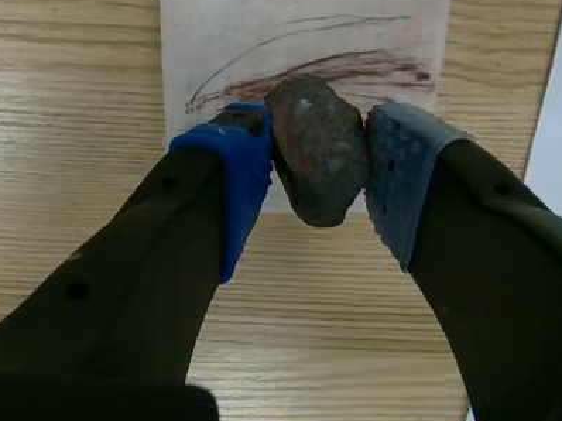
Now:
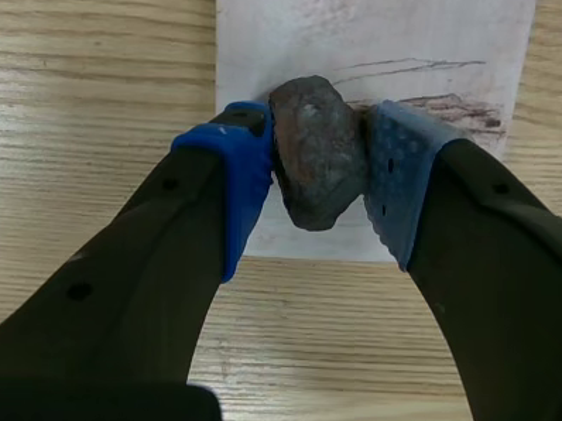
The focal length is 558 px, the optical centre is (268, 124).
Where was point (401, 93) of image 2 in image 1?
[335, 49]
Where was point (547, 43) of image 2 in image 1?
[477, 3]
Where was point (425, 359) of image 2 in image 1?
[381, 316]
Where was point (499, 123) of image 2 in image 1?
[428, 76]
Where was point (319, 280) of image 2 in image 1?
[275, 237]
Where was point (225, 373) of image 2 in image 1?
hidden
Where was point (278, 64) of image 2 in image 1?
[218, 21]
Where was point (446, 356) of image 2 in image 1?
[400, 312]
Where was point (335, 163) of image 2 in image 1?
moved
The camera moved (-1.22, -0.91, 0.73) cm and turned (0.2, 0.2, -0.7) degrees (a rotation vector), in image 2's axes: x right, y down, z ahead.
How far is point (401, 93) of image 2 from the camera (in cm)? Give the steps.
In image 1: (335, 49)
Lens distortion: small
Without the rotation = (335, 49) rotated by (-0.2, -0.2, 0.7) degrees = (334, 52)
Parallax in x = 334 − 401 = -67 px
Pixels from centre = 334 − 268 = 66 px
Depth = (focal length × move right − pixels from centre × move ahead) / parallax = (558 × (-1.22) − 66 × 0.73) / (-67) = (-680.76 − 48.18) / (-67) = -728.94 / (-67) = 10.9 cm
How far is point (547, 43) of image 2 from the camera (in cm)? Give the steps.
In image 1: (477, 3)
Lens distortion: small
Without the rotation = (477, 3) rotated by (-0.2, -0.2, 0.7) degrees = (476, 8)
Parallax in x = 476 − 547 = -71 px
Pixels from centre = 476 − 268 = 208 px
Depth = (focal length × move right − pixels from centre × move ahead) / parallax = (558 × (-1.22) − 208 × 0.73) / (-71) = (-680.76 − 151.84) / (-71) = -832.6 / (-71) = 11.7 cm
